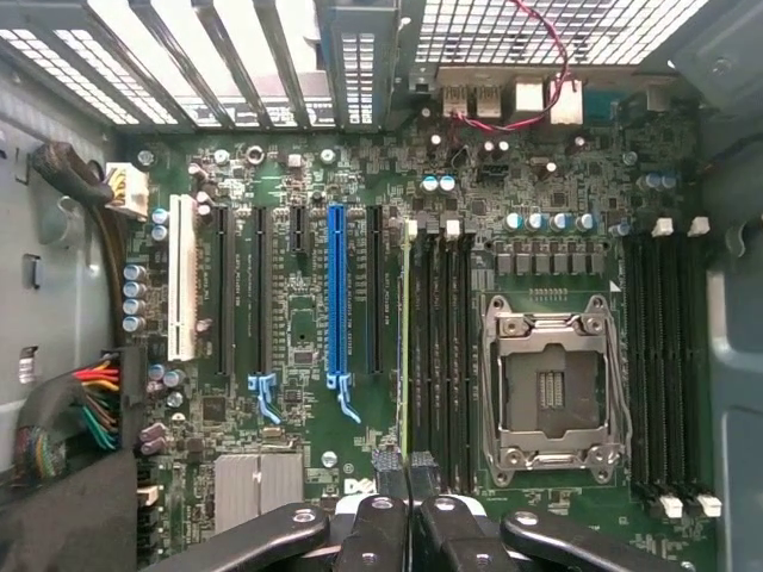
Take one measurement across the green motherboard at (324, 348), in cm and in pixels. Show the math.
True span ~ 26.4 cm
Edge pixels: (149, 354), (631, 340)
Apparent span = sqrt((631 - 149)**2 + (354 - 340)**2) = 482 px
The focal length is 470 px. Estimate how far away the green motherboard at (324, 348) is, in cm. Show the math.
Distance = focal length * true span / apparent span = 470 * 26.4 / 482 = 25.7 cm
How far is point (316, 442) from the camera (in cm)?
25.3
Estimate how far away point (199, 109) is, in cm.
23.5
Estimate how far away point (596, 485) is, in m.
0.257
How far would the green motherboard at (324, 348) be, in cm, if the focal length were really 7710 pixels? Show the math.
Distance = focal length * true span / apparent span = 7710 * 26.4 / 482 = 422.3 cm
